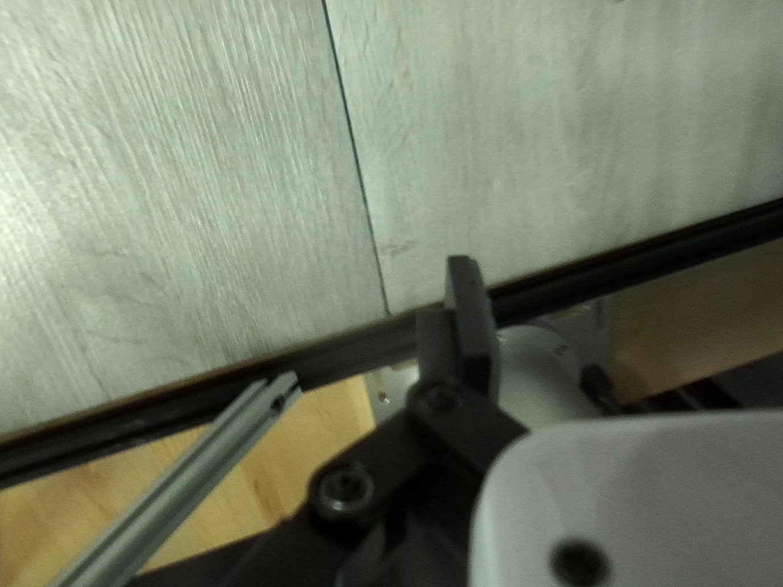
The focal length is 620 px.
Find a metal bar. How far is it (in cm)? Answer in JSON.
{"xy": [111, 560], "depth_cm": 28.9}
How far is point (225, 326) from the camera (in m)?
0.371
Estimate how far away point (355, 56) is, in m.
0.315
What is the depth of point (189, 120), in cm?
30.8
